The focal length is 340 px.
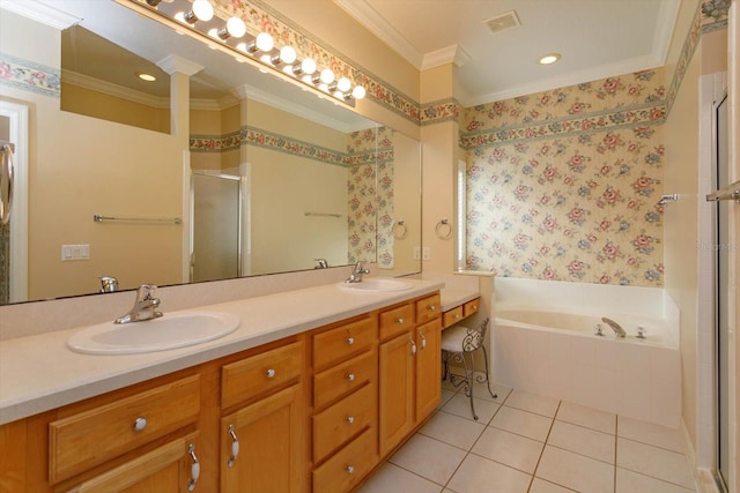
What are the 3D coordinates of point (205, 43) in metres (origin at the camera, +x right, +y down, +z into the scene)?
(-0.72, -0.89, 1.47)

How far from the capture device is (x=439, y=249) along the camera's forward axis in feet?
9.23

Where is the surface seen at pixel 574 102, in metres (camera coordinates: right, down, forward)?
(1.82, -1.29, 3.01)

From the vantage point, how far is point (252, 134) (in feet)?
5.47

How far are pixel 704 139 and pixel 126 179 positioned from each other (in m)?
2.46

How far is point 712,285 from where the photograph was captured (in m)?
1.54

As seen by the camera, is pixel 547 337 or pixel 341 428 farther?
pixel 547 337

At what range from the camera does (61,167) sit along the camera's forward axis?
1077 mm

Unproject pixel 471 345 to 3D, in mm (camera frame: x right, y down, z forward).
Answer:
(665, 653, 2217)

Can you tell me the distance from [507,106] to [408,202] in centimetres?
153

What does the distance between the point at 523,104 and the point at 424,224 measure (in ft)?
5.18

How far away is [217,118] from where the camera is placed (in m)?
1.52

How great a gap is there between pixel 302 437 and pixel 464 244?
2.70m

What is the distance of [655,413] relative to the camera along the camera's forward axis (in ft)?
6.95

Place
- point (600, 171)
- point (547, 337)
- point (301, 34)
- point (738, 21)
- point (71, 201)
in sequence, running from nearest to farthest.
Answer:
point (738, 21) < point (71, 201) < point (301, 34) < point (547, 337) < point (600, 171)

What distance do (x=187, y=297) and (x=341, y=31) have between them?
185 centimetres

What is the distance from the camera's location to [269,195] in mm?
1769

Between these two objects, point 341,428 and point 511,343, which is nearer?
point 341,428

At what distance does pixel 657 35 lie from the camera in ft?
7.89

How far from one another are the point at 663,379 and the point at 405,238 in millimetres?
1896

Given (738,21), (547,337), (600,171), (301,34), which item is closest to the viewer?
(738,21)

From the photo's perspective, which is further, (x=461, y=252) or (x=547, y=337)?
(x=461, y=252)

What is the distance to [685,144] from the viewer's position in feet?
6.27
